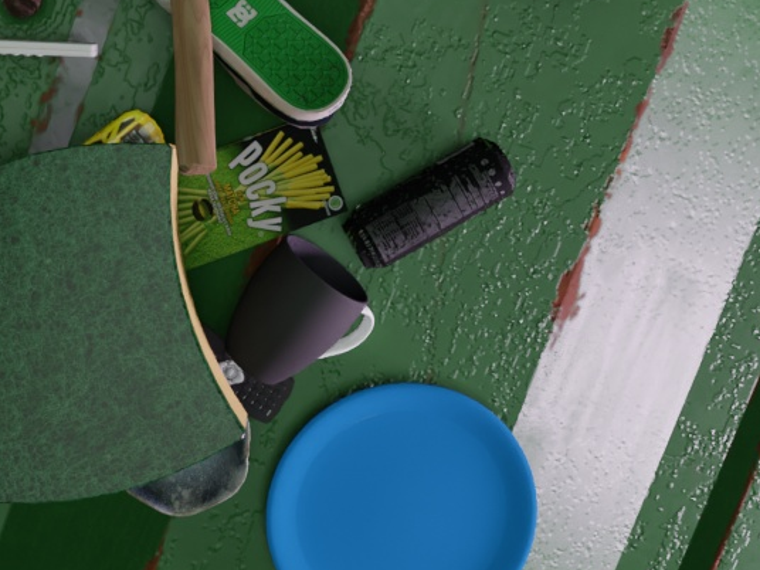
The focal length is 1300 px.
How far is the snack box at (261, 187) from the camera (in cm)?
103.0
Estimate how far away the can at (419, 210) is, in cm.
102.7
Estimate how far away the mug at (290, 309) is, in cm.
102.8
